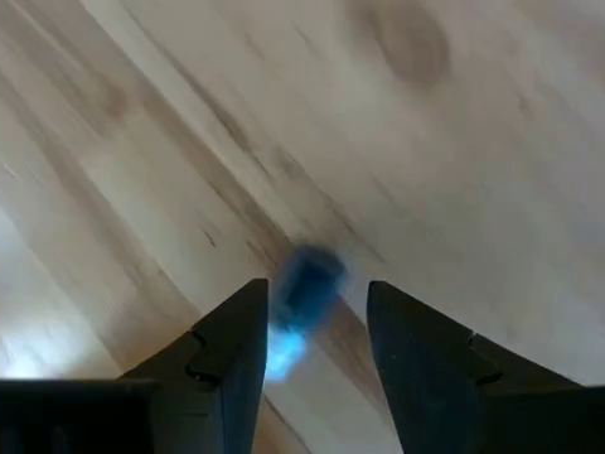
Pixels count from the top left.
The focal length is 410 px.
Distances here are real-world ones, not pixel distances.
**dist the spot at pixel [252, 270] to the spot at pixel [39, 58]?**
Roughly 12.1 centimetres.

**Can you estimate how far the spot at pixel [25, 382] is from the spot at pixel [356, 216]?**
Roughly 10.1 centimetres.

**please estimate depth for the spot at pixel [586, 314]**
Roughly 11.0 centimetres.

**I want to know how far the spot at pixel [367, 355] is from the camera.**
Roughly 12.8 centimetres.

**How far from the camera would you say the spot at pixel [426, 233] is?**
Roughly 12.0 centimetres.

